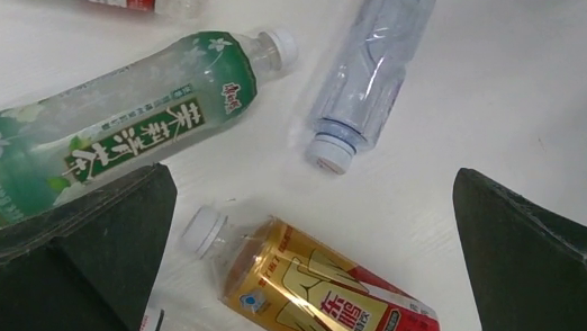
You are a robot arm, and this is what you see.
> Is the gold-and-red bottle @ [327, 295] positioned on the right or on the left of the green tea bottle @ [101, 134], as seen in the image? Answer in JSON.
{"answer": "right"}
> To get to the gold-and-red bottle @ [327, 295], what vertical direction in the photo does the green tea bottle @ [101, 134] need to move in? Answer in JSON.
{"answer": "down"}
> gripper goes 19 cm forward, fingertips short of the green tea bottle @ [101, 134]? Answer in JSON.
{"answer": false}
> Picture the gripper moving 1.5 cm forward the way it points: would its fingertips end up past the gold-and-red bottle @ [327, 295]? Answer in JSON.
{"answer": false}
